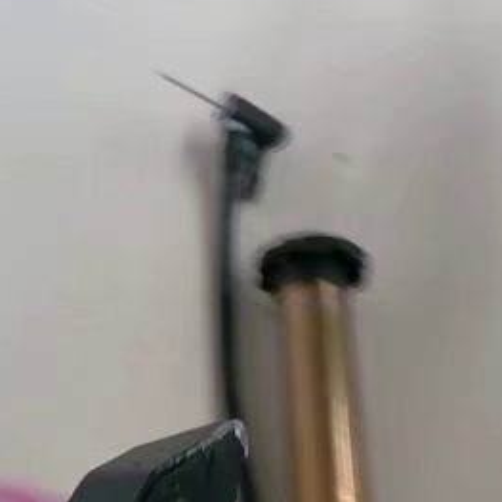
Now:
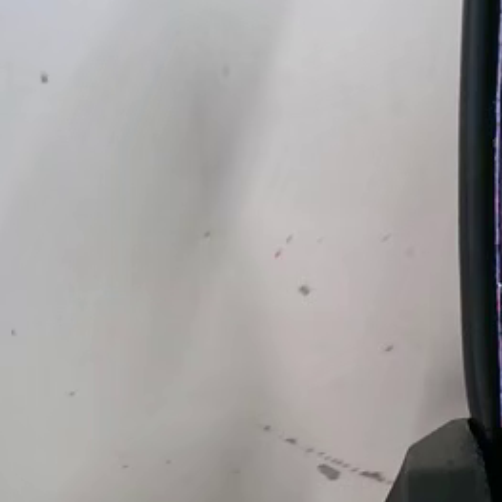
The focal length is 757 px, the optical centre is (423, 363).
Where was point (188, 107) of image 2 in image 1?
[199, 129]
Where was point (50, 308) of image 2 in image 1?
[141, 232]
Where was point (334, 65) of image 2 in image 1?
[277, 102]
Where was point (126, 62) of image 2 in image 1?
[163, 106]
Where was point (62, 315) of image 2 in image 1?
[147, 235]
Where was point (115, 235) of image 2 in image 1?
[169, 196]
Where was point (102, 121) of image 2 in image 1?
[154, 138]
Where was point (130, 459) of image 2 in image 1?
[190, 298]
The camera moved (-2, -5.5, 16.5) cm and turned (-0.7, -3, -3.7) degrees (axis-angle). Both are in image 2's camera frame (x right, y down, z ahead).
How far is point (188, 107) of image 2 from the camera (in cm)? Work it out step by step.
Match in image 1: (199, 129)
Lens distortion: small
With the camera's turn undone = (199, 129) rotated by (0.7, 3, 3.7) degrees = (256, 109)
Disparity in x = 256 - 188 = 68 px
Pixels from centre = 256 - 423 = -167 px
Depth = (focal length · move right - pixels from centre · move ahead) / disparity = (757 · (-2) - (-167) · 16.5) / 68 = (-1514 - (-2755.5)) / 68 = 1241.5 / 68 = 18.3 cm
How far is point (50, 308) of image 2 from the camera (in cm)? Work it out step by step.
Match in image 1: (141, 232)
Lens distortion: small
With the camera's turn undone = (141, 232) rotated by (0.7, 3, 3.7) degrees = (194, 208)
Disparity in x = 194 - 50 = 144 px
Pixels from centre = 194 - 423 = -229 px
Depth = (focal length · move right - pixels from centre · move ahead) / disparity = (757 · (-2) - (-229) · 16.5) / 144 = (-1514 - (-3778.5)) / 144 = 2264.5 / 144 = 15.7 cm
